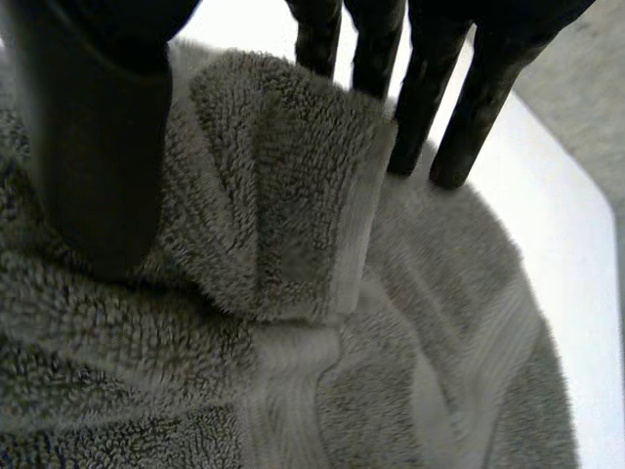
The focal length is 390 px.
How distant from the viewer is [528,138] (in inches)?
20.57

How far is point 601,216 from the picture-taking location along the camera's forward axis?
0.540 meters

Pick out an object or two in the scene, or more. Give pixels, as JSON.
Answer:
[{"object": "towel", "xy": [294, 245]}]

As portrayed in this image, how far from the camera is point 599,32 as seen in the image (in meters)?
0.485

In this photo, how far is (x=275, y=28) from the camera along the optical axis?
0.323 meters

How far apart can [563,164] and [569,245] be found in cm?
14.9

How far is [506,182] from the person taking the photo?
1.457ft

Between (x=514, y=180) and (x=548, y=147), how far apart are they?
0.474ft

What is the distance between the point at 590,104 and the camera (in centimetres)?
52.9

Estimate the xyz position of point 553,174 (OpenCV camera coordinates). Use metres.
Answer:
(0.330, -0.077, 0.515)

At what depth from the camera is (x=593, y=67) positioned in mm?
506

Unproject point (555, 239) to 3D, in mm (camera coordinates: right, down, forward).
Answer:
(289, 10, 448)

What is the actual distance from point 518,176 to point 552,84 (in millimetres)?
185

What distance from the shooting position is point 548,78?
538mm
